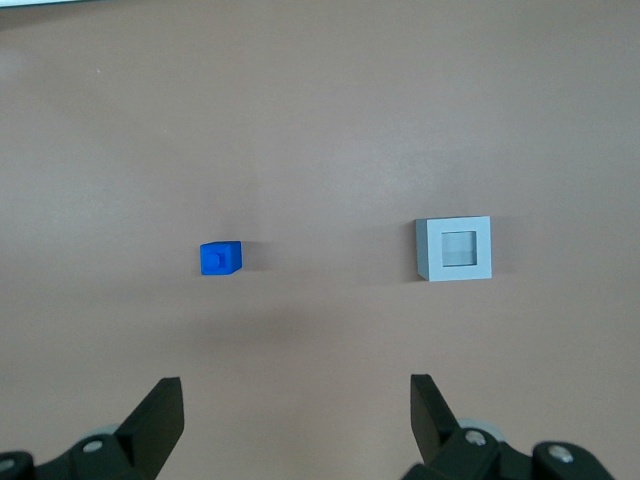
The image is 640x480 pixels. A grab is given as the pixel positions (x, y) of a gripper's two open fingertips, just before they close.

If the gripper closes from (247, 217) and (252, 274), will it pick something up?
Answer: No

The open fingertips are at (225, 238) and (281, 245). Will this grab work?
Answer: No

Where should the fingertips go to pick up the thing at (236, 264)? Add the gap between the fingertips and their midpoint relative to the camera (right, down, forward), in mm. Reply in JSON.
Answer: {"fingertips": [[221, 234], [221, 281]], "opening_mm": 74, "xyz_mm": [-160, 27, 596]}

